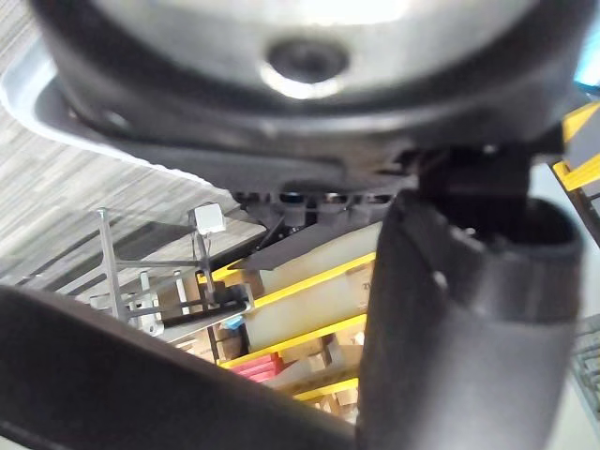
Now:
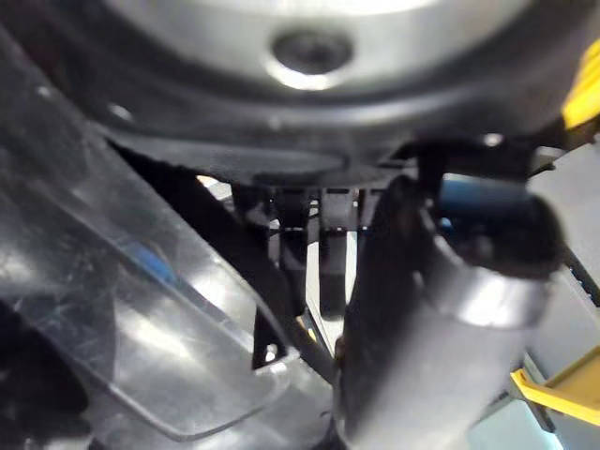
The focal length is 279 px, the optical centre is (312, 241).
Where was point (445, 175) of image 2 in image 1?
moved
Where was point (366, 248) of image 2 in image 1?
on the gripper
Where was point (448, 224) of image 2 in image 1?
moved
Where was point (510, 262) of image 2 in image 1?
on the gripper
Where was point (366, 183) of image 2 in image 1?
on the gripper
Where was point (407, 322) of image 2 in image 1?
on the gripper
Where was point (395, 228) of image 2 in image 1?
on the gripper
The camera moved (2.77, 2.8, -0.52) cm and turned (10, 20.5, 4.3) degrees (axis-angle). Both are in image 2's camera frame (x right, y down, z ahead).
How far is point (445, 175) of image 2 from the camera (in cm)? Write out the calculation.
In image 1: it moved, so can't triangulate
Estimated depth ~ 4.5 cm
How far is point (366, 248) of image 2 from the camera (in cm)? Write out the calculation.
In image 1: it moves with the camera, so can't triangulate
Estimated depth ~ 6.3 cm
